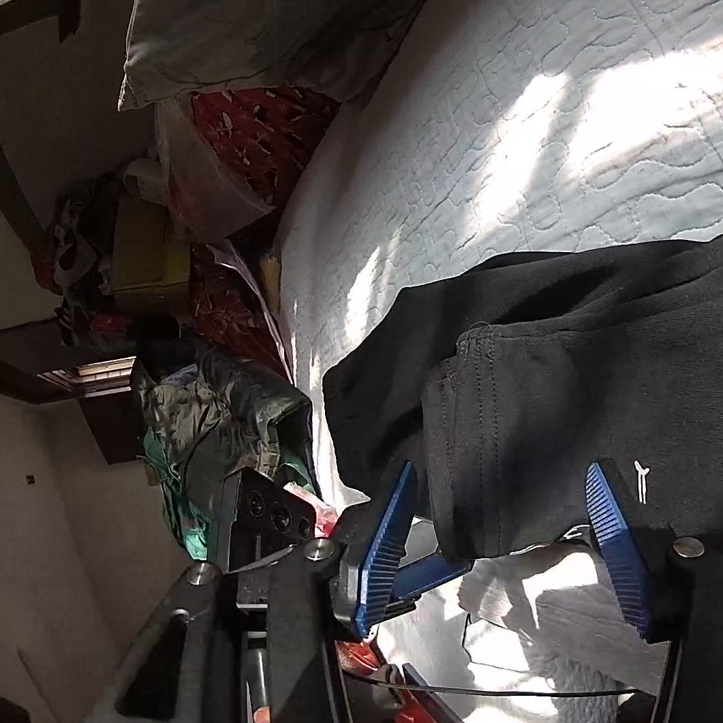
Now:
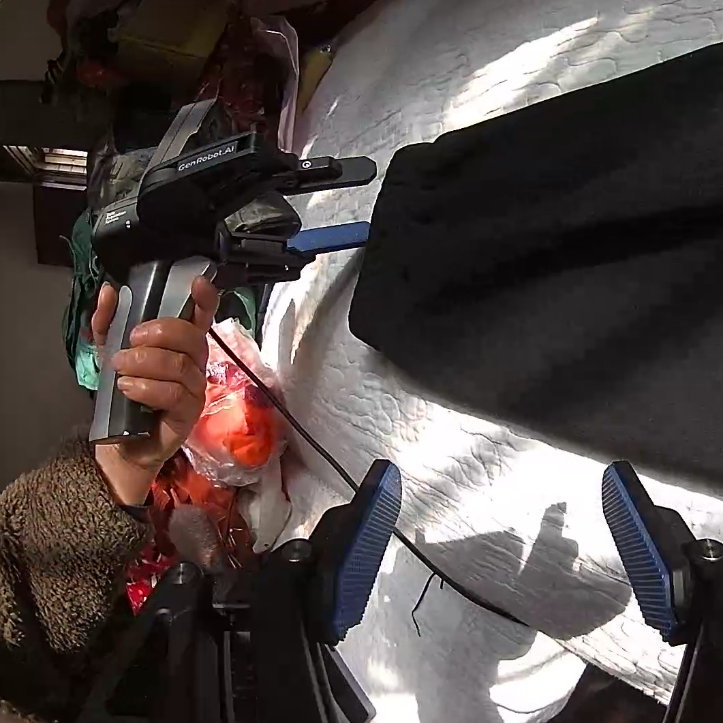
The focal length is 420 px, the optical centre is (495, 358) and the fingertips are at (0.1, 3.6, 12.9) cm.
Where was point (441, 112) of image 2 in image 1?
[343, 328]
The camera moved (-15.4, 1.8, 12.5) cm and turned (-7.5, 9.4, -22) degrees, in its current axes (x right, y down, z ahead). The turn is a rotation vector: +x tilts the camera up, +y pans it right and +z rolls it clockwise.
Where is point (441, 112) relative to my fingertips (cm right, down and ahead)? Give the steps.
Match in image 1: (343, 328)
Lens distortion: noticeable, but triangulation still works here
With the camera's turn undone = (343, 328) rotated by (7.5, -9.4, 22) degrees = (292, 194)
Parallax in x = 292 − 441 = -149 px
Pixels from centre = 292 − 495 = -203 px
Depth = (focal length × move right − pixels from centre × move ahead) ÷ parallax = (420 × (-15.4) − (-203) × 12.5) ÷ (-149) = (-6468 − (-2537.5)) ÷ (-149) = -3930.5 ÷ (-149) = 26.4 cm
Right of the camera ≈ -3.9 cm
Down from the camera ≈ -17.8 cm
Offset = (right, down, depth) − fingertips = (-3.9, -17.8, 26.4) − (0.1, 3.6, 12.9) = (-4.0, -21.4, 13.5) cm
Would the fingertips close on that exact spot? no
